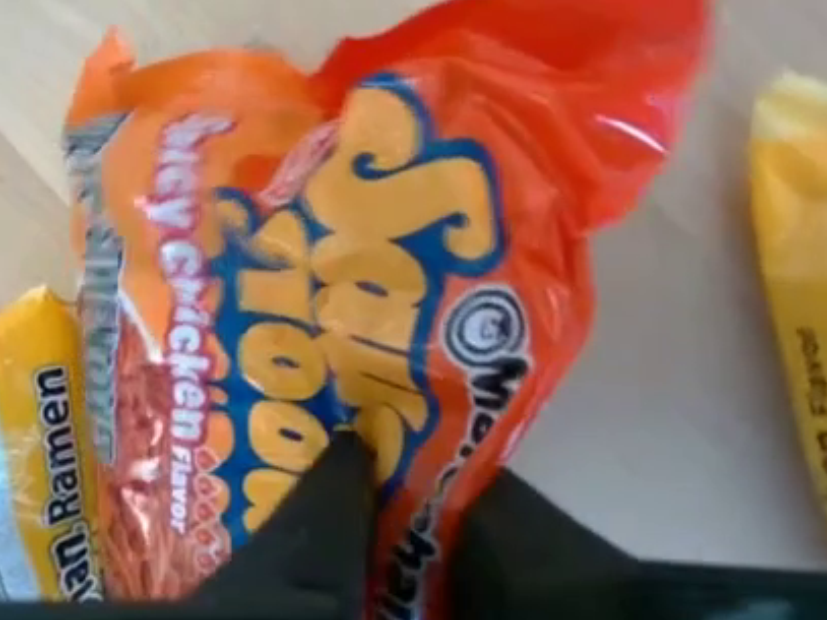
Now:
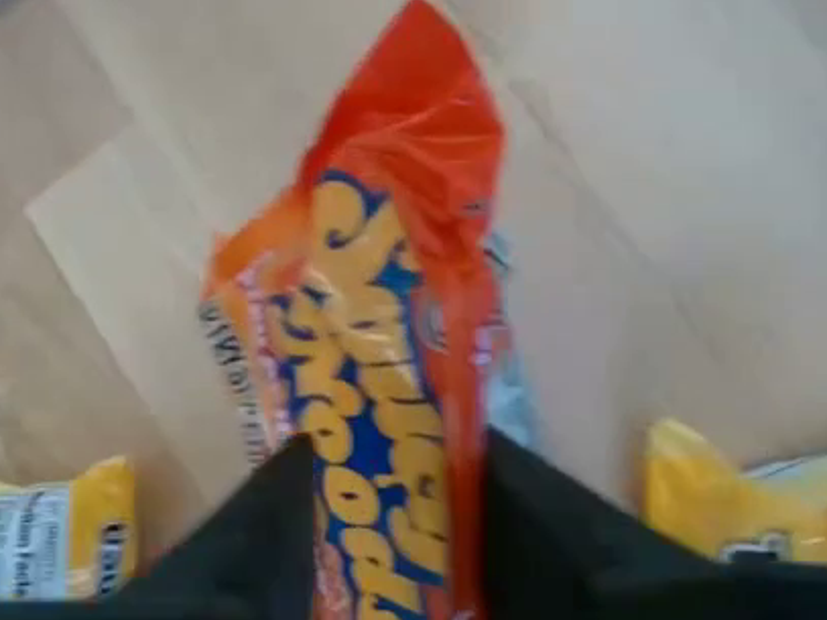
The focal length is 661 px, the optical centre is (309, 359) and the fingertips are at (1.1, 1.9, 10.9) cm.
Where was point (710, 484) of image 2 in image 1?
out of view
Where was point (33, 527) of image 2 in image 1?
out of view
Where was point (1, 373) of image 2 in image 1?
out of view
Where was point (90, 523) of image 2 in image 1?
[15, 369]
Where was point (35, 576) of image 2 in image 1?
out of view
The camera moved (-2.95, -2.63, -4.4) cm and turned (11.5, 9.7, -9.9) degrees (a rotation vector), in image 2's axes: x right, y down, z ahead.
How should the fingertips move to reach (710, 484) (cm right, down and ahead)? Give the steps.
In image 1: out of view, so can't triangulate
Depth ~ 16.5 cm
Right of the camera = (x - centre x) * depth / focal length = (710 - 309) * 16.5 / 661 = 10.0 cm
Down from the camera = (y - centre y) * depth / focal length = (484 - 359) * 16.5 / 661 = 3.1 cm
Offset = (right, down, depth) - fingertips = (10.0, 3.1, 16.5) - (1.1, 1.9, 10.9) = (8.9, 1.2, 5.6) cm
Would the fingertips close on that exact spot? no
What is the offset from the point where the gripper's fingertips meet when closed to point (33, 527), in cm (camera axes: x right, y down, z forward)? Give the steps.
In image 1: out of view, so can't triangulate
Depth ~ 17.0 cm
Right of the camera = (x - centre x) * depth / focal length = (33 - 309) * 17.0 / 661 = -7.1 cm
Down from the camera = (y - centre y) * depth / focal length = (527 - 359) * 17.0 / 661 = 4.3 cm
Offset = (right, down, depth) - fingertips = (-7.1, 4.3, 17.0) - (1.1, 1.9, 10.9) = (-8.2, 2.4, 6.1) cm
Would the fingertips close on that exact spot? no
